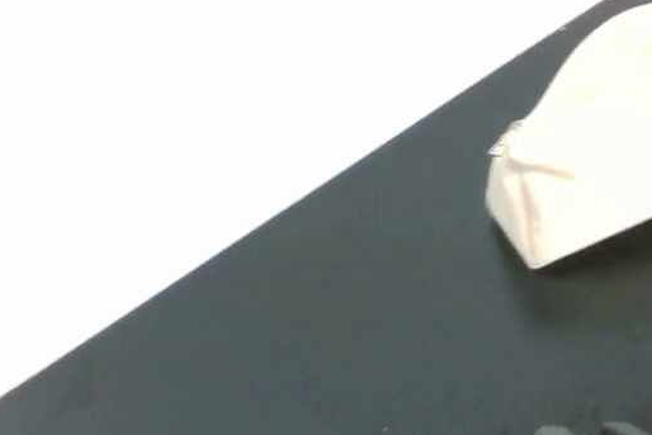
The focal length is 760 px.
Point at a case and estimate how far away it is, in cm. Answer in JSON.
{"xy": [601, 165], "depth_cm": 44.0}
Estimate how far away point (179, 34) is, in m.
0.54
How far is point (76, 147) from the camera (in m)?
0.55
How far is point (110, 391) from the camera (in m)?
0.57
